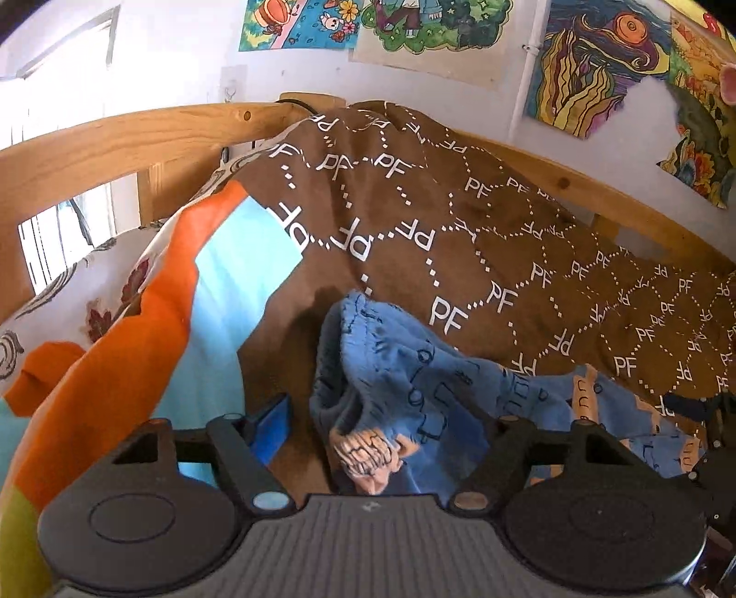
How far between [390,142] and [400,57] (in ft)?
1.045

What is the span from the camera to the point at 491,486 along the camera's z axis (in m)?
0.062

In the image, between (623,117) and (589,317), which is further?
(623,117)

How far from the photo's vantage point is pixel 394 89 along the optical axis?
1.643 feet

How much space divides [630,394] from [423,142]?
35.8 centimetres

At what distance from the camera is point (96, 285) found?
155 millimetres

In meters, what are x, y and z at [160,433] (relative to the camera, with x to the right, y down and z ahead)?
(-0.057, 0.031, 0.076)

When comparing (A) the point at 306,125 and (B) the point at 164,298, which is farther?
(A) the point at 306,125

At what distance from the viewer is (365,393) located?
0.152 m

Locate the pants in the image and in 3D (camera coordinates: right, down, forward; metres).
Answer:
(405, 382), at (0.018, 0.033, 0.175)

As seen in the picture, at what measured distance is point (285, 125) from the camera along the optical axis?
0.453m

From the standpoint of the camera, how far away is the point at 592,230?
466 mm

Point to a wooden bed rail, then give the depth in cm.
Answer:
(138, 134), 19.8 cm

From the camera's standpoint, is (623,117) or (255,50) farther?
(255,50)

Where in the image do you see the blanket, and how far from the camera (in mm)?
(460, 239), 300 mm

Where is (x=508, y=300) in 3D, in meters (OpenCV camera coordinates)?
(0.130, -0.018, 0.306)

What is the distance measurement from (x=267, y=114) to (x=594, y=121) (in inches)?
21.55

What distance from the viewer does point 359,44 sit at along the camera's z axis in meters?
0.463

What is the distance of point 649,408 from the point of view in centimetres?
25.3

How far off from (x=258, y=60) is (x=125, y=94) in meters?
0.440
